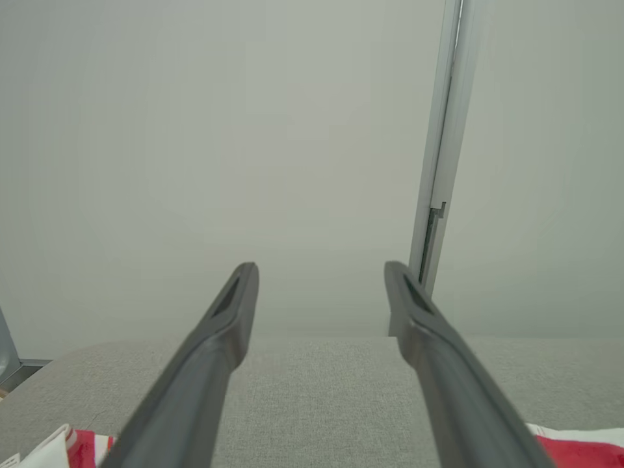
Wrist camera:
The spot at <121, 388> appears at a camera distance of 338 millimeters.
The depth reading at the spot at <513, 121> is 610 millimeters.
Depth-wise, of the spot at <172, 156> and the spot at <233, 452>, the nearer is the spot at <233, 452>.
